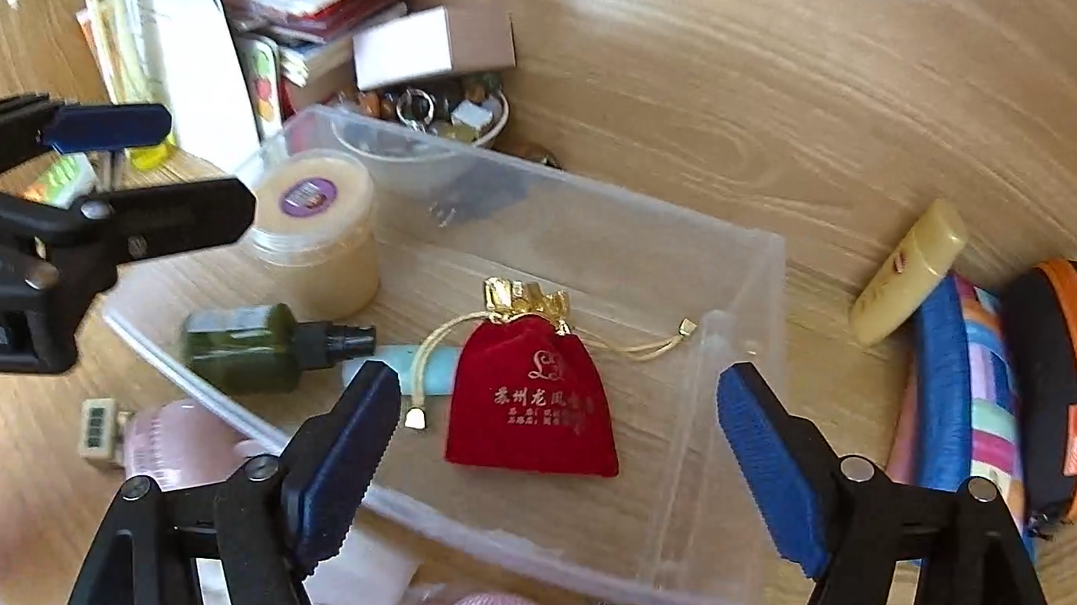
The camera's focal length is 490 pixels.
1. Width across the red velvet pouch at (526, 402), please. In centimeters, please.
6.6 centimeters
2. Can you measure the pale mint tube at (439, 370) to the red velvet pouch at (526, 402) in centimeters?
4.2 centimeters
